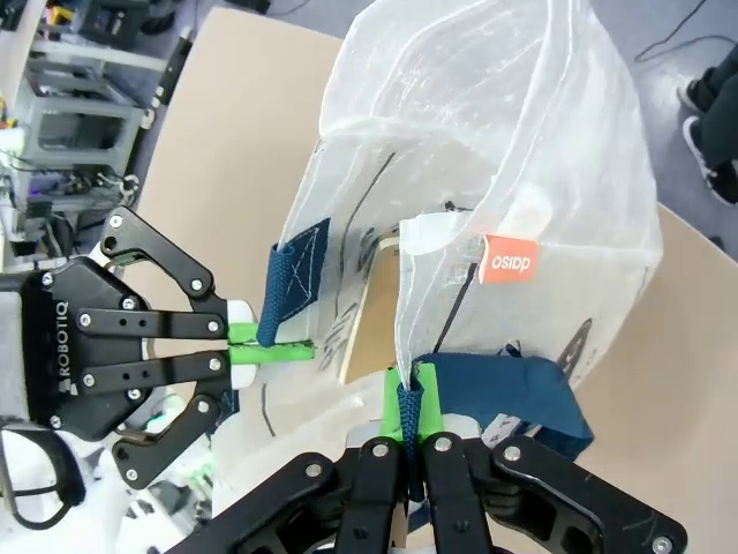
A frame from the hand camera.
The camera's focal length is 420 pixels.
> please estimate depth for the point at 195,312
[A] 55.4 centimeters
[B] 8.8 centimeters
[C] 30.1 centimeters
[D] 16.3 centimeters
D
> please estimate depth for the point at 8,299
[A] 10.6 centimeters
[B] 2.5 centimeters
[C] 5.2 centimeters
A
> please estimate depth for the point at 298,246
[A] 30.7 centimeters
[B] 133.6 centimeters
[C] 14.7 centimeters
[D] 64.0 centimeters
C
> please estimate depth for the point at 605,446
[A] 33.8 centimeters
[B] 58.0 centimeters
A
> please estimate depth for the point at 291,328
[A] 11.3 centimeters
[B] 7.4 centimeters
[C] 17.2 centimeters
C
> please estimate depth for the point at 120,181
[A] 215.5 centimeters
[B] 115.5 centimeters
A
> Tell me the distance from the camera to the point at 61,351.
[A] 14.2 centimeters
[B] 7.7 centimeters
A
